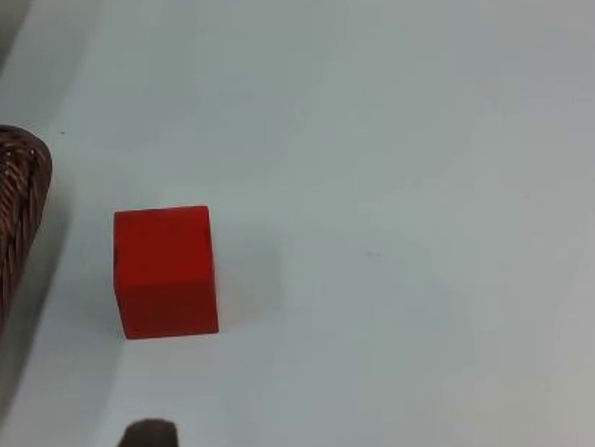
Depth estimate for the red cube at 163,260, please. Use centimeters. ~43.7 centimeters
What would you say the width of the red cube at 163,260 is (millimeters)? ~48 millimeters
